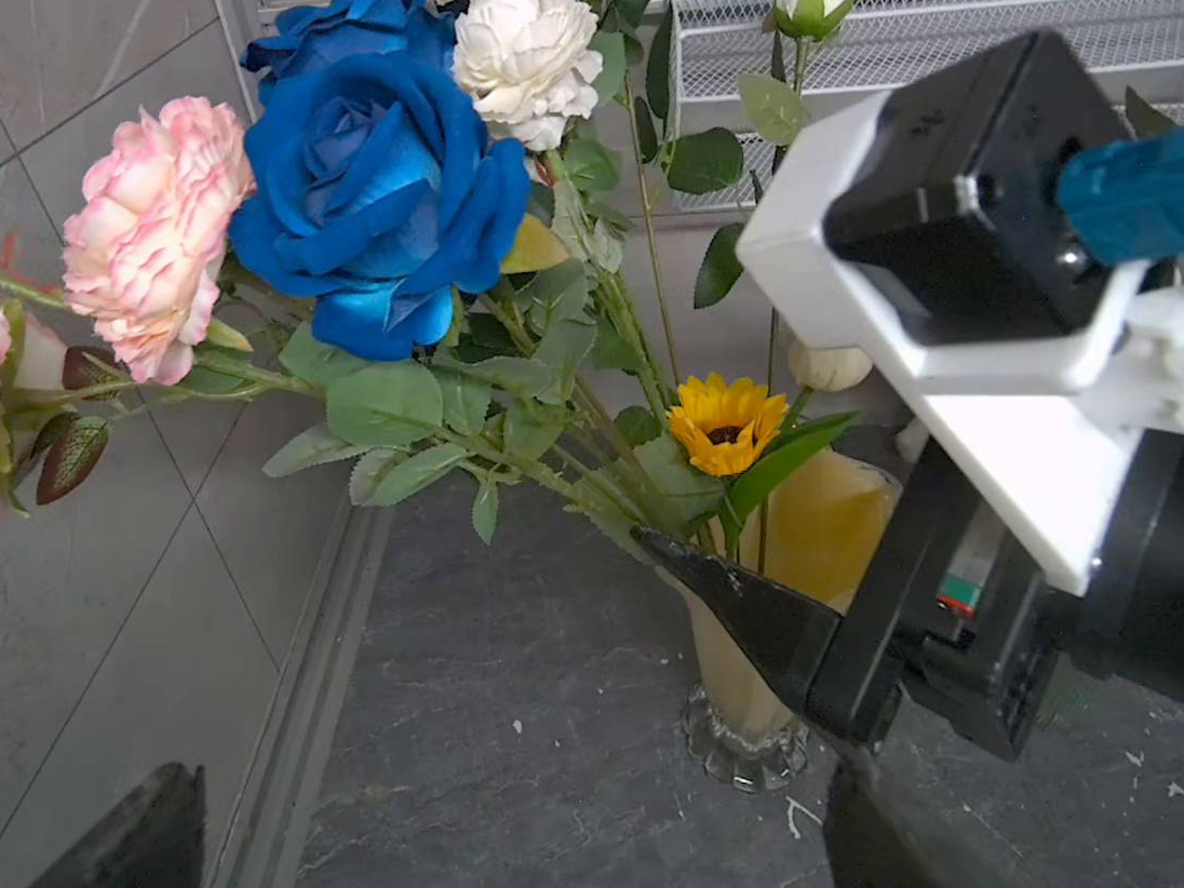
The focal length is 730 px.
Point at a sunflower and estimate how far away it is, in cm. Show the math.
Location: (725, 416)
Edges: (679, 404), (766, 444)
Size in pixels = √((766 − 679)² + (444 − 404)²) = 96 px
Actual size ≈ 5.2 cm
Distance from the camera = focal length × actual size / size in pixels = 730 × 5.2 / 96 = 39.5 cm
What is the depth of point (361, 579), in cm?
70.0
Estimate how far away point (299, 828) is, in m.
0.535
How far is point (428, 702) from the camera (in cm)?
59.8
